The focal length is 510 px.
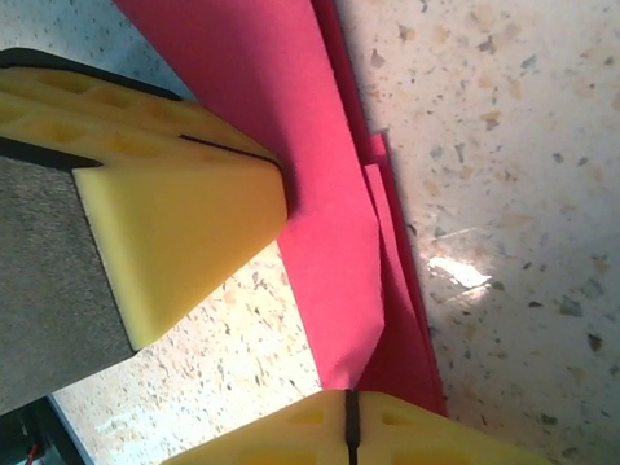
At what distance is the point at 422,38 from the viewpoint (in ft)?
0.25

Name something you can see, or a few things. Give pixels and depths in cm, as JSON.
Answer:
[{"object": "narrow layered strip", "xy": [280, 108], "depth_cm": 10.1}]

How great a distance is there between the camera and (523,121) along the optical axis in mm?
68

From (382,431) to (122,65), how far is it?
5.47 inches

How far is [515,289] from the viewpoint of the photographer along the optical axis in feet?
0.25

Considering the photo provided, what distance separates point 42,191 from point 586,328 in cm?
8.1

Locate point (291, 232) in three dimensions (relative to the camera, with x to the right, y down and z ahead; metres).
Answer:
(-0.004, 0.000, 0.111)

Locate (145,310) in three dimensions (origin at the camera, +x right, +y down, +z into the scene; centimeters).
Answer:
(-2.8, 1.3, 8.9)

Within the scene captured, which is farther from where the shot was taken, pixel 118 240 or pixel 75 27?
pixel 75 27

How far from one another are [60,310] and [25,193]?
0.02m

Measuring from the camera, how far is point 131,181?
0.261 ft

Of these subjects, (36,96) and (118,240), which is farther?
(36,96)

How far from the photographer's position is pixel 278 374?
0.14m

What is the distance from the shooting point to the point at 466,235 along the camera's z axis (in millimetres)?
80

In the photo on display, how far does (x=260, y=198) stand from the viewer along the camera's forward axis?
100 mm

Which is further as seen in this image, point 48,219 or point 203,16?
point 203,16

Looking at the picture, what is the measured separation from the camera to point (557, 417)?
0.07 metres

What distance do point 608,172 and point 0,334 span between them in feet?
0.32
